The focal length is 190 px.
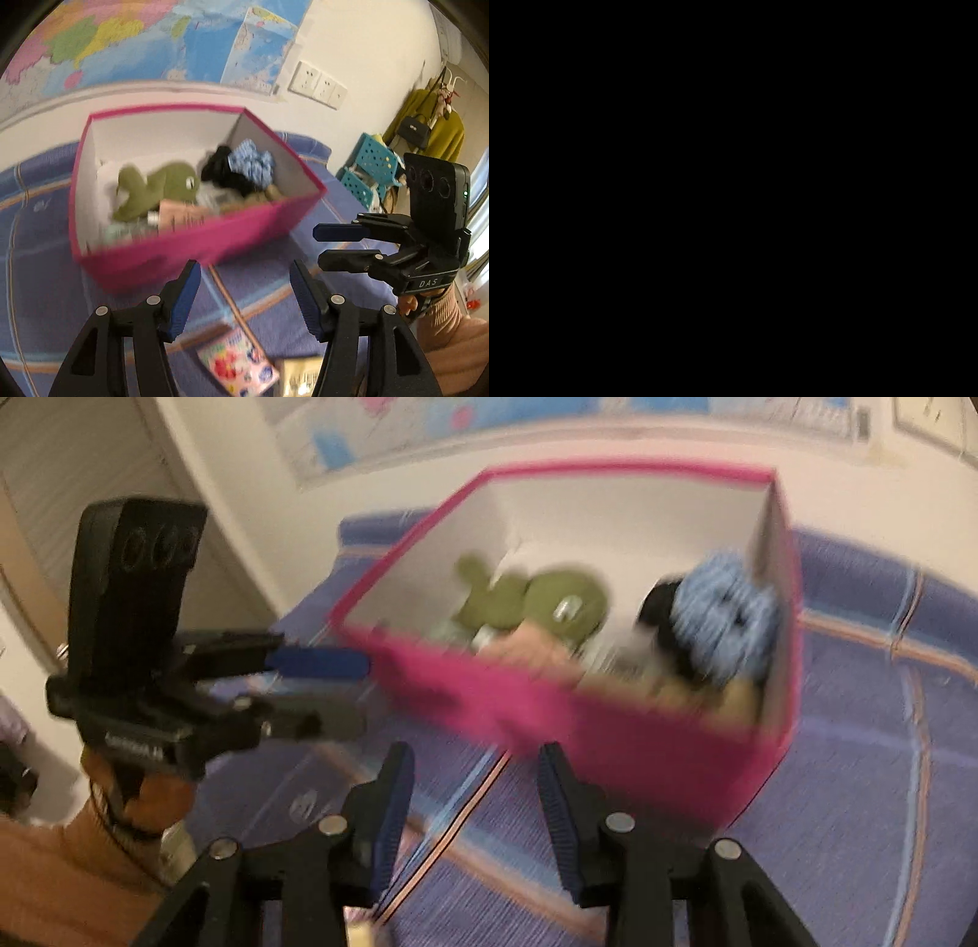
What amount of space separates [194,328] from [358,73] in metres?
0.759

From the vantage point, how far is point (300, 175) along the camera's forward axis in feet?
0.910

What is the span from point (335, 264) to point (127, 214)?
22.5 cm

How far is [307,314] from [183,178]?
0.221 metres

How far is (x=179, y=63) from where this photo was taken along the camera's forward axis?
0.227 meters

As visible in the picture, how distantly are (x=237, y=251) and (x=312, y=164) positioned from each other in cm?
42.1

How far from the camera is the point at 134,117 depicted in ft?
0.775

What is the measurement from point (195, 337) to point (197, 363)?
0.031 meters

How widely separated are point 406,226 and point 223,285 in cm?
22.7

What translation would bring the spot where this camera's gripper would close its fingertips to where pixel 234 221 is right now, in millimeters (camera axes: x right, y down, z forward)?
(-9, -28, 33)

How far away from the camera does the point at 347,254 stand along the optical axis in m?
0.125

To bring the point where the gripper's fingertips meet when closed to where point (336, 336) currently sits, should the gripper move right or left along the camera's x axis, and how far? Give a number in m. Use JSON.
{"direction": "right", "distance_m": 0.033}

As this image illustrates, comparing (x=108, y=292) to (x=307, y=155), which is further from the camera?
(x=307, y=155)

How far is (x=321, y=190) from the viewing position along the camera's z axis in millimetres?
249

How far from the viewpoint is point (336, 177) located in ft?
2.986

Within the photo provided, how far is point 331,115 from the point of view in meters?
0.521

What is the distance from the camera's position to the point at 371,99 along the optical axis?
535 millimetres

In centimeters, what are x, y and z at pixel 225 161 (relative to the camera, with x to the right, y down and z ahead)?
(-3.2, -8.6, 29.5)

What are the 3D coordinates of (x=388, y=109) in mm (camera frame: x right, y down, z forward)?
(758, -553, 662)

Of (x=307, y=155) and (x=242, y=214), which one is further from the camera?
(x=307, y=155)

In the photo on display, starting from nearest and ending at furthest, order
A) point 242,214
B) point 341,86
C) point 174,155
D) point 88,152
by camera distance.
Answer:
1. point 242,214
2. point 88,152
3. point 174,155
4. point 341,86

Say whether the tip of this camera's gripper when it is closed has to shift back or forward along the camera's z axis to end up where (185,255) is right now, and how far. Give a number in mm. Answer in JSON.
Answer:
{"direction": "forward", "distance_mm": 38}

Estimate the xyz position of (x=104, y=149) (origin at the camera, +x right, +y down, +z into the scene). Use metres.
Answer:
(-0.243, -0.111, 0.244)

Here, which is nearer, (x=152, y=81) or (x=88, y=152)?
(x=88, y=152)

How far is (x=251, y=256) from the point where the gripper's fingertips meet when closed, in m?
0.135

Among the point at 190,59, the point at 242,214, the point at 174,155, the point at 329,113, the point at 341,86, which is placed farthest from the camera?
the point at 329,113

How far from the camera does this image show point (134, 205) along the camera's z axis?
19.7 cm
